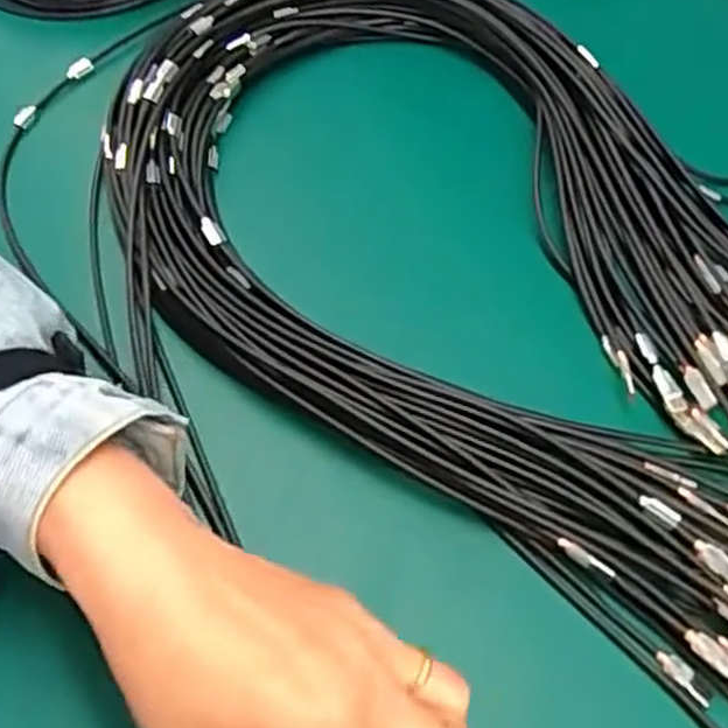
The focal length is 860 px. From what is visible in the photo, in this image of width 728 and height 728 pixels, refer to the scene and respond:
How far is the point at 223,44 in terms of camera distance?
51.2cm

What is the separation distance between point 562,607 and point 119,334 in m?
0.249

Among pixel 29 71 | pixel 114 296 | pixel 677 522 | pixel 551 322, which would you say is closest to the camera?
pixel 677 522

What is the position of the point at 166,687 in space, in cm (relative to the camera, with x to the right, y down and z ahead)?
(-5.8, 9.5, 26.8)

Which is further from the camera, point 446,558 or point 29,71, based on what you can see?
point 29,71

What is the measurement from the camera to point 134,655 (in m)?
0.271

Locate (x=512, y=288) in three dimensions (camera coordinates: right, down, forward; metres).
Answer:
(0.105, -0.054, 0.599)

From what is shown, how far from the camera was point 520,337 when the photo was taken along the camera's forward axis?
607 millimetres

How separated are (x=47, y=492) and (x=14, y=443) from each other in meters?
0.024

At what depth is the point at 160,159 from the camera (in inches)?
18.16

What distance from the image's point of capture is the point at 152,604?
27.3 centimetres

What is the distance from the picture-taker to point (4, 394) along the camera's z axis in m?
0.310

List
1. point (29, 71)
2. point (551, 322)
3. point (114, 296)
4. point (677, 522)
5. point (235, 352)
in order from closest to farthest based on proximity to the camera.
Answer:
point (677, 522) < point (235, 352) < point (114, 296) < point (551, 322) < point (29, 71)

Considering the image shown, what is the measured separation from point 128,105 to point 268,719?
1.113 feet

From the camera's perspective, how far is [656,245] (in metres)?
0.457

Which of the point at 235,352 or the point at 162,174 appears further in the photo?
the point at 162,174

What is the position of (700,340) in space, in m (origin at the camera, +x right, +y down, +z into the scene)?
(0.166, -0.012, 0.422)

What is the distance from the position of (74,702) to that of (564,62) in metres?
0.407

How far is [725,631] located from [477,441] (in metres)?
0.123

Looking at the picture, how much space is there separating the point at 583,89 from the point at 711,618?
286 mm

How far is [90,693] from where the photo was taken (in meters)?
0.347

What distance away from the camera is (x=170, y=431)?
13.15 inches

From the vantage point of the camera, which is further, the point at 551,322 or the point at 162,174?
the point at 551,322
